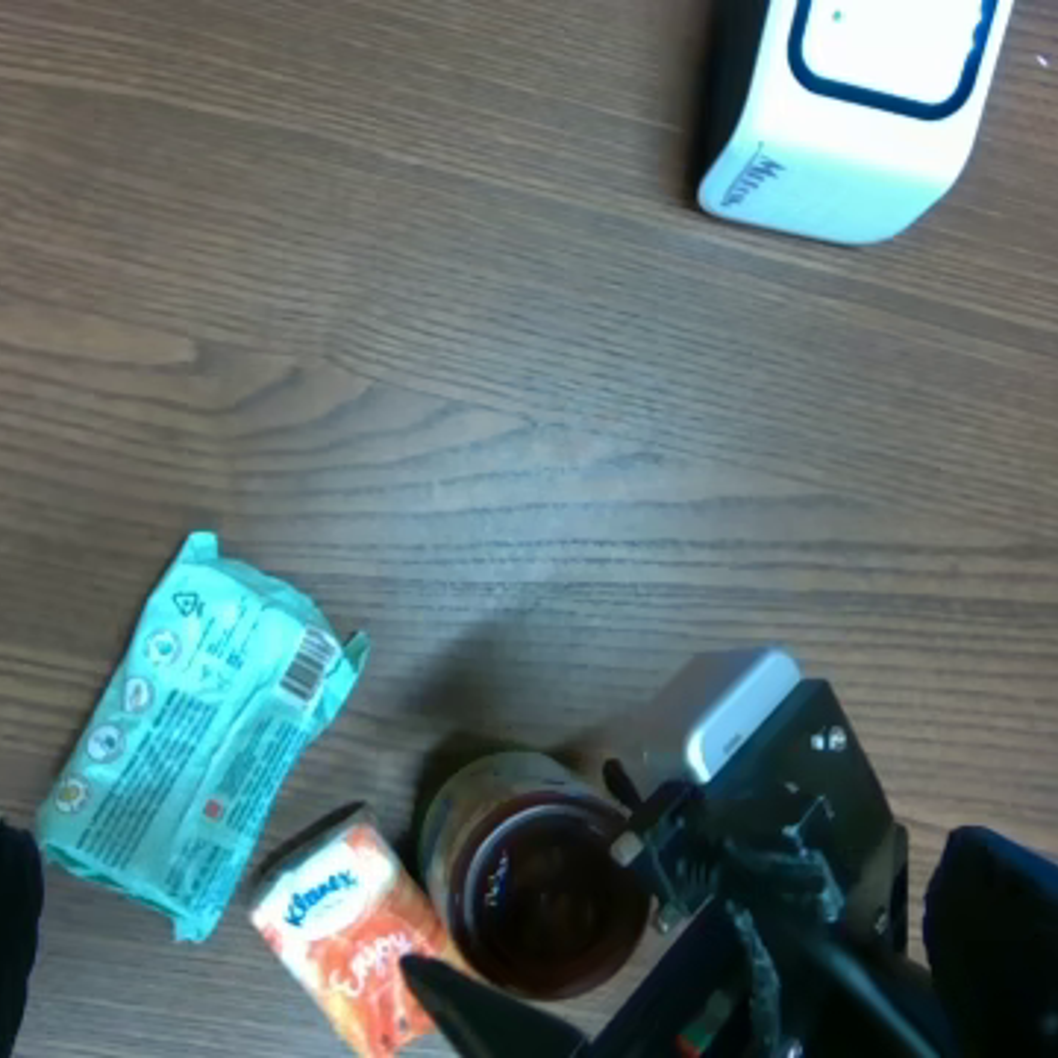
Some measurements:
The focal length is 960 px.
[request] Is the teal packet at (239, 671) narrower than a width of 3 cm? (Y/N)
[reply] N.
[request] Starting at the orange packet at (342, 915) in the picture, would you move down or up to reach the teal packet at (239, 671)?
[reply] Up.
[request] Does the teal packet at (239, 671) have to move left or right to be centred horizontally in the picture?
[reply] Right.
